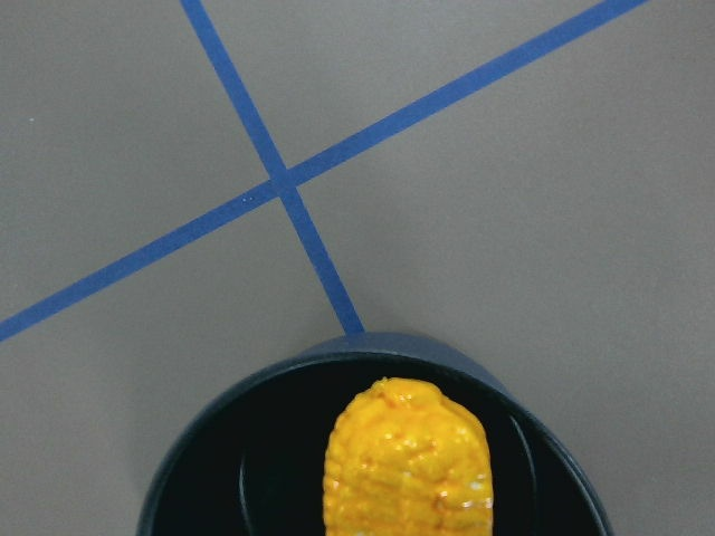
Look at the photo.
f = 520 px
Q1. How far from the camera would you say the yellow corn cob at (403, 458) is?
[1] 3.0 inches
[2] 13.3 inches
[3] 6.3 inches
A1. 3

